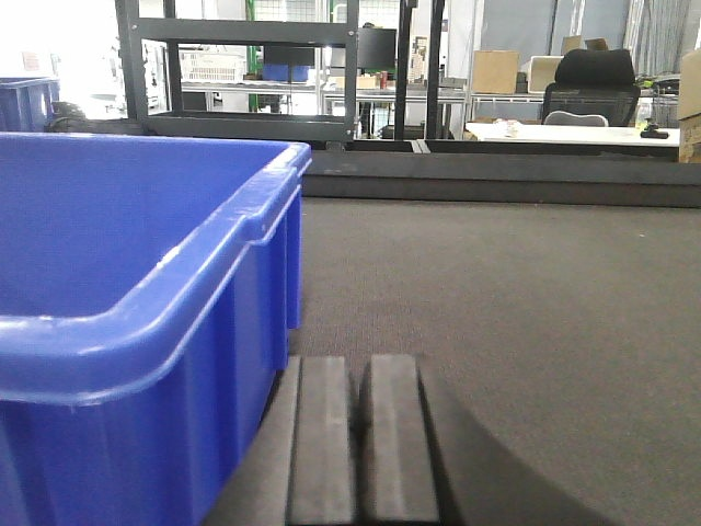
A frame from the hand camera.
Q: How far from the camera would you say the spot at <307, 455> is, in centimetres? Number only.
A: 8.2
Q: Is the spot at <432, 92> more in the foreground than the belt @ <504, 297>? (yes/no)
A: no
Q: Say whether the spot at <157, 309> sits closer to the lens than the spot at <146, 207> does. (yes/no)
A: yes
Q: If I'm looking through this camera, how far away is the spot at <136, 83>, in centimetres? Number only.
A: 165.5
